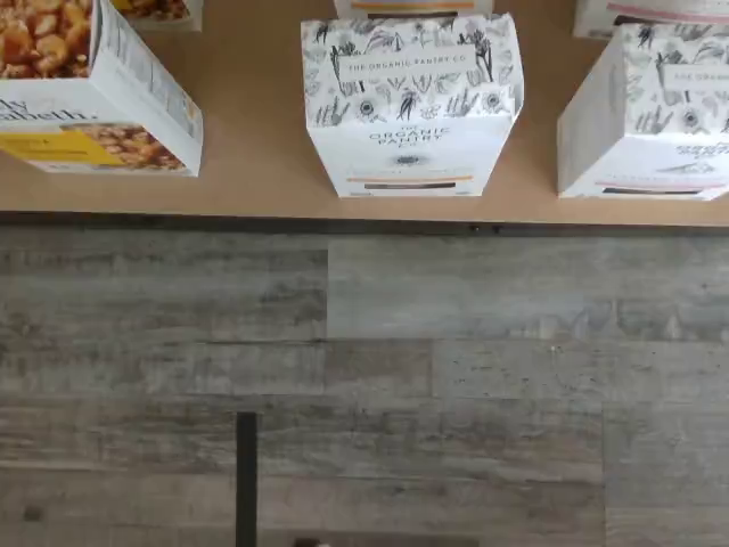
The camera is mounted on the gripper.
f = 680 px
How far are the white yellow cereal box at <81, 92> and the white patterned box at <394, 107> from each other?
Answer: 180 millimeters
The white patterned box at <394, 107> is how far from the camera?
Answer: 388 millimeters
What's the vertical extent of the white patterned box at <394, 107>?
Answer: 192 millimeters
